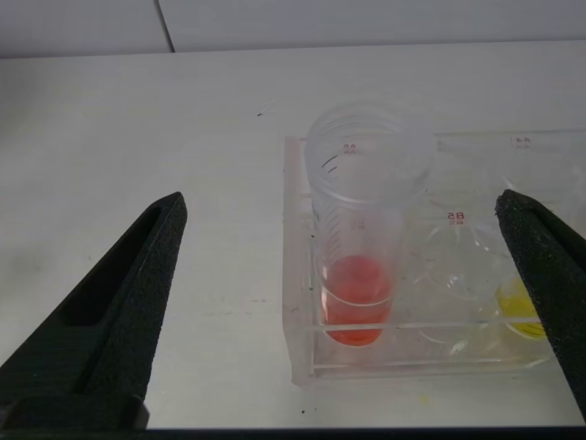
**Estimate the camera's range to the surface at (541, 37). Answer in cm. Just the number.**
31.5

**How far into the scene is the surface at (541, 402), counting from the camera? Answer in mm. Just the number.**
171

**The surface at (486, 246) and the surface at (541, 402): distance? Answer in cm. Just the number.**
8.0

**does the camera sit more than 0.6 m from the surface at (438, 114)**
no

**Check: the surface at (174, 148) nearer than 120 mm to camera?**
no

